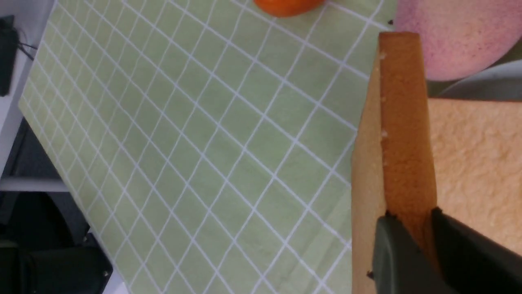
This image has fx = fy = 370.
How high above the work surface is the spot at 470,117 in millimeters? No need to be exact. 46
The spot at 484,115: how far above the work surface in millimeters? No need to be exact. 44
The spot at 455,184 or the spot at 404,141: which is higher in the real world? spot at 404,141
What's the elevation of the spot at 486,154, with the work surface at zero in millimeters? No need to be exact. 46
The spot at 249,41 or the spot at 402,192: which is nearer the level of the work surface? spot at 249,41
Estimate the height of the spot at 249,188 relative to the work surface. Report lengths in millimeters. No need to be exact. 0
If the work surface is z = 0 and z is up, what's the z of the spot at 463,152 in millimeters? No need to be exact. 48
